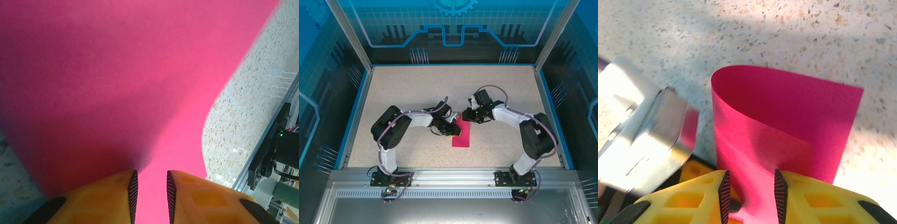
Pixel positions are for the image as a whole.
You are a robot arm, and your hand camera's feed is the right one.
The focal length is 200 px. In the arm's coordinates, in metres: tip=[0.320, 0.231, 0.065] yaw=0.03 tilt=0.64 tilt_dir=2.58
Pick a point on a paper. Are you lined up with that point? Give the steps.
Paper: at (789, 109)
Spot straight below the gripper: (795, 145)
Error right in the image ≈ -0.002 m
Error up in the image ≈ 0.027 m
Image right, in the arm's axes = (cos(yaw), sin(yaw)) = (cos(0.03), sin(0.03)) = (1.000, 0.030)
Image up, in the arm's axes = (-sin(yaw), cos(yaw)) = (-0.030, 1.000)
Move = error right * image right + error up * image up = -0.002 * (1.000, 0.030) + 0.027 * (-0.030, 1.000) = (-0.003, 0.027) m
Target = tip + move = (0.320, 0.231) + (-0.003, 0.027) = (0.317, 0.258) m
Length of the move = sqrt((-0.003)^2 + 0.027^2) = 0.027 m
Lined up (within 0.02 m)? 0.027 >= 0.02, so no
